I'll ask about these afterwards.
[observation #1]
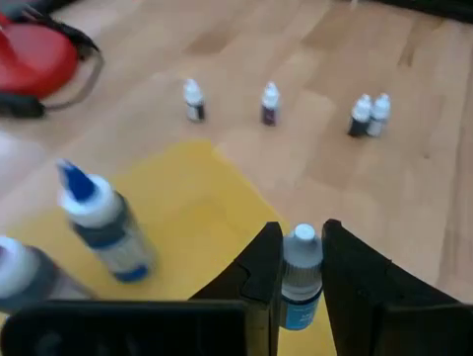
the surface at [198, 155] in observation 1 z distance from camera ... 336 millimeters.
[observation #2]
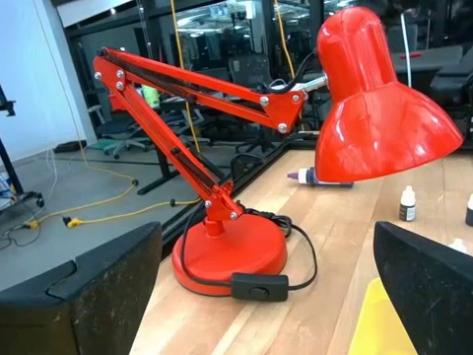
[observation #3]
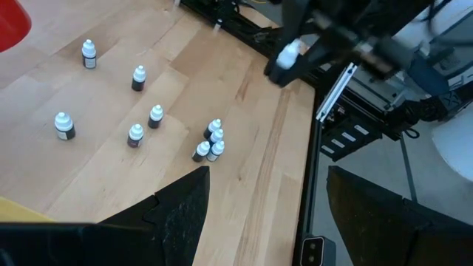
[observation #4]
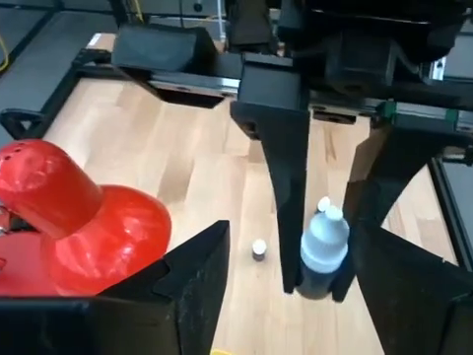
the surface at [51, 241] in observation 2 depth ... 2191 millimeters.
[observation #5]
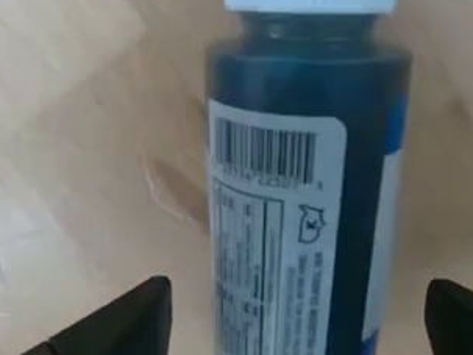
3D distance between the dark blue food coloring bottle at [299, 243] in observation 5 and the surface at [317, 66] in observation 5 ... 27 millimeters.
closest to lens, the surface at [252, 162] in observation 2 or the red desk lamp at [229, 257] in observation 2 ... The red desk lamp at [229, 257] in observation 2.
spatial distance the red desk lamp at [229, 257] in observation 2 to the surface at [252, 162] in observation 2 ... 350 millimeters.
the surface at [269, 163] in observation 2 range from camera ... 724 millimeters.
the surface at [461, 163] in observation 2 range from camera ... 588 millimeters.
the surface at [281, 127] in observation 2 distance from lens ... 319 millimeters.
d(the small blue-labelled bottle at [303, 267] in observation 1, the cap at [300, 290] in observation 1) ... 7 millimeters.
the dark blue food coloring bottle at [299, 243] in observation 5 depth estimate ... 79 millimeters.
